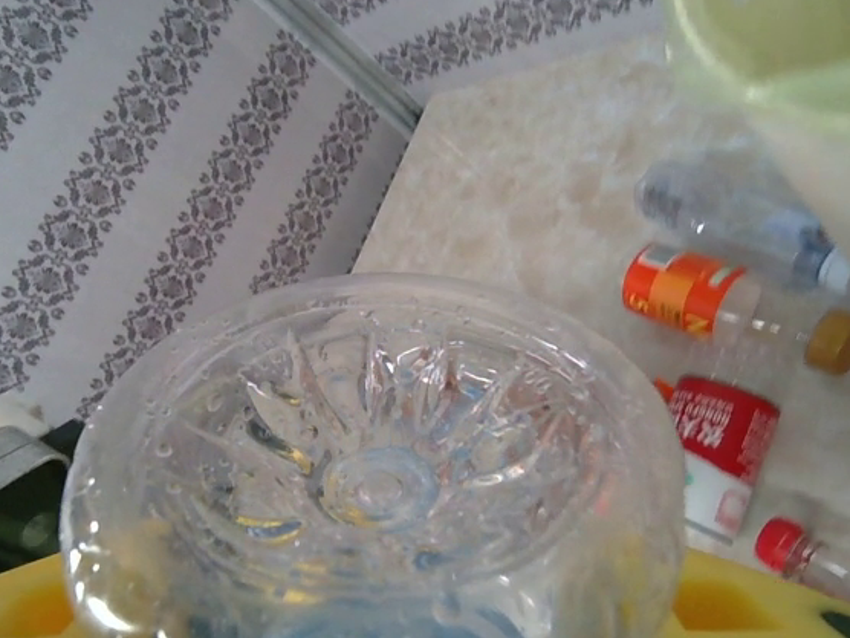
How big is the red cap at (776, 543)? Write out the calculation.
True size ~ 2.9 cm
Endpoints: (762, 562), (793, 522)
Apparent size = sqrt((793 - 762)**2 + (562 - 522)**2) = 51 px
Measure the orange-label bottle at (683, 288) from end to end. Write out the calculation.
True size ~ 7.1 cm
Endpoints: (629, 268), (721, 302)
Apparent size = sqrt((721 - 629)**2 + (302 - 268)**2) = 98 px
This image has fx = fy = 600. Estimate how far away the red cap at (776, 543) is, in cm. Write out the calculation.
Depth = focal length * true size / apparent size = 600 * 2.9 / 51 = 34.1 cm
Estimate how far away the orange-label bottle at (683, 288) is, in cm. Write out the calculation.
Depth = focal length * true size / apparent size = 600 * 7.1 / 98 = 43.5 cm
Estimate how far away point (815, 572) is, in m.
0.326
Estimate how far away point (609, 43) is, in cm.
68.7
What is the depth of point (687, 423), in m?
0.380
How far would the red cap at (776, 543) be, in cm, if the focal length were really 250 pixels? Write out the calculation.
Depth = focal length * true size / apparent size = 250 * 2.9 / 51 = 14.2 cm
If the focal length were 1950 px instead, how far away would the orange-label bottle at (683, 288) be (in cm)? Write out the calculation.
Depth = focal length * true size / apparent size = 1950 * 7.1 / 98 = 141.3 cm
